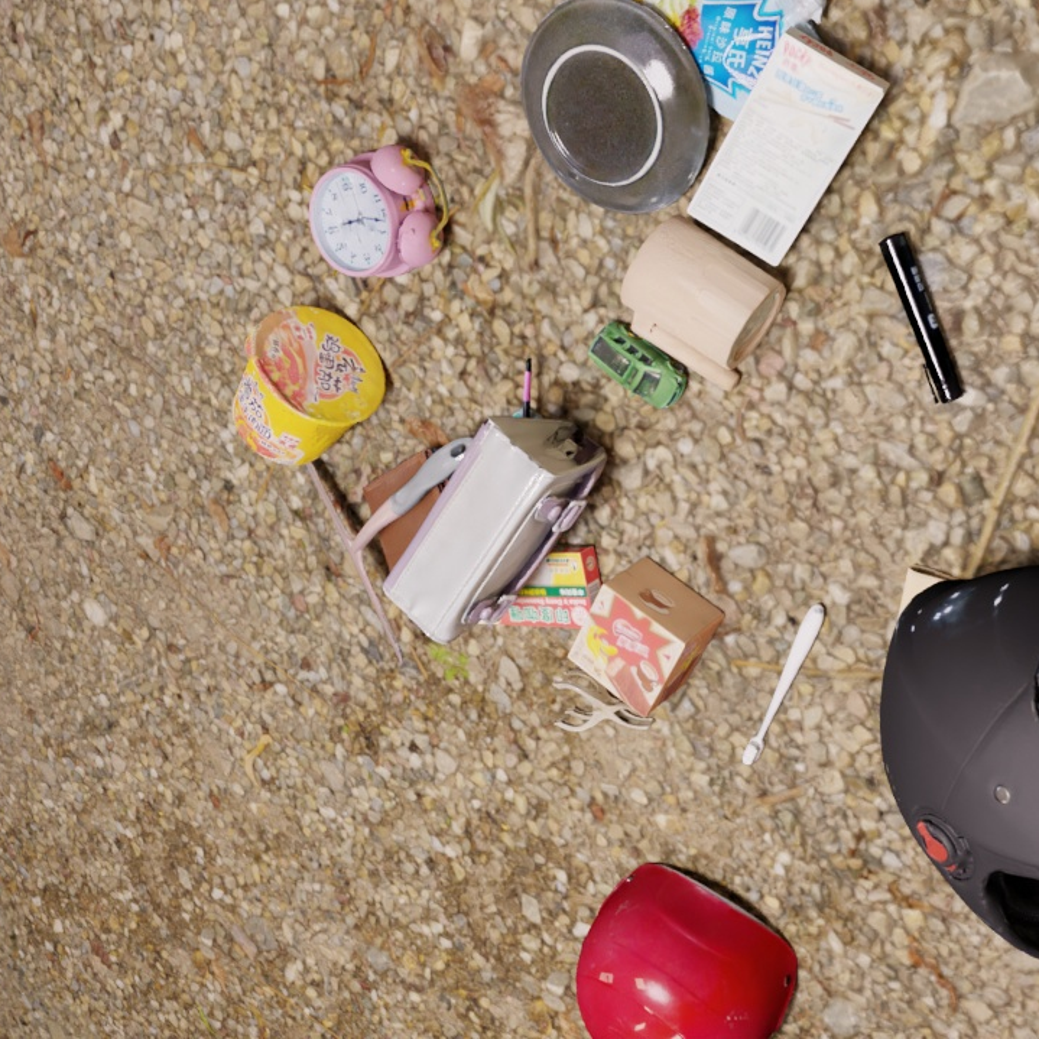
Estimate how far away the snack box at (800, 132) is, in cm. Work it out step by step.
Edges: (840, 54), (728, 241)
Real size across the line of sight ≈ 16.3 cm
Size in pixels = √((840 - 728)² + (241 - 54)²) = 218 px
Focal length ≈ 1330 px
Distance = focal length · real size / size in pixels = 1330 · 16.3 / 218 = 99.4 cm
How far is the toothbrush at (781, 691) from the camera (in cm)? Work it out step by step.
Edges: (821, 603), (746, 765)
Real size across the line of sight ≈ 15.6 cm
Size in pixels = √((821 - 746)² + (765 - 603)²) = 179 px
Distance = focal length · real size / size in pixels = 1330 · 15.6 / 179 = 115.9 cm
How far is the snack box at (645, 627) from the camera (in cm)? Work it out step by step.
Edges: (682, 581), (604, 688)
Real size across the line of sight ≈ 11.9 cm
Size in pixels = √((682 - 604)² + (688 - 581)²) = 132 px
Distance = focal length · real size / size in pixels = 1330 · 11.9 / 132 = 119.9 cm
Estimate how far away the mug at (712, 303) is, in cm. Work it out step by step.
Edges: (635, 255), (761, 339)
Real size across the line of sight ≈ 12.2 cm
Size in pixels = √((761 - 635)² + (339 - 255)²) = 151 px
Distance = focal length · real size / size in pixels = 1330 · 12.2 / 151 = 107.5 cm
